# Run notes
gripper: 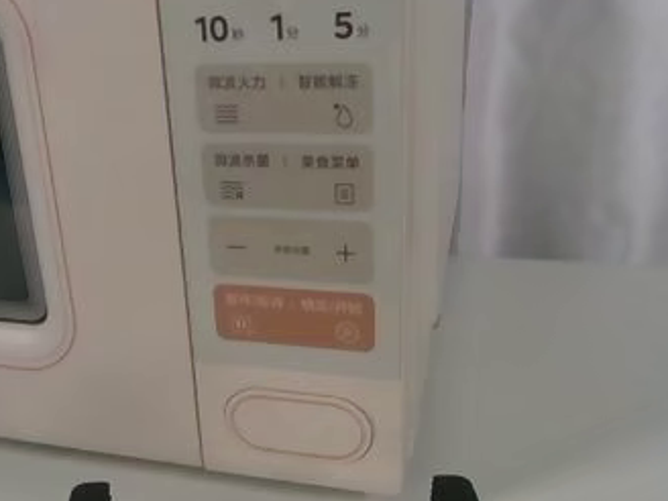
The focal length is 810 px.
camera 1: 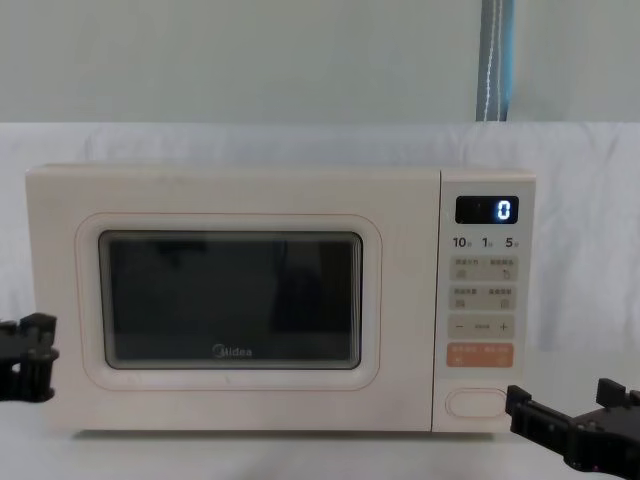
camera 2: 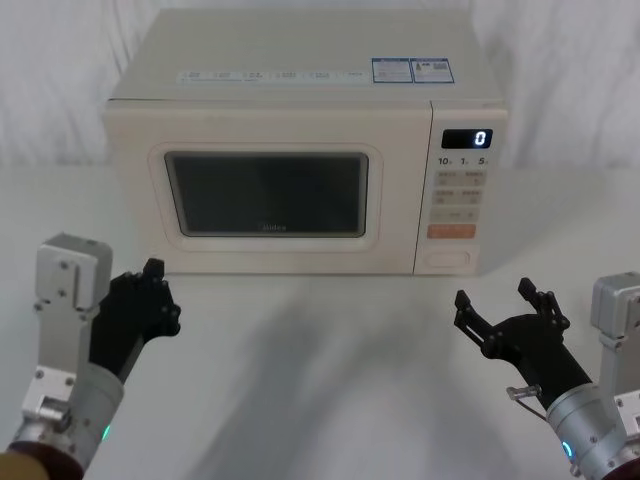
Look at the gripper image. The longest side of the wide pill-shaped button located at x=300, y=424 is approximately 5.7 cm.
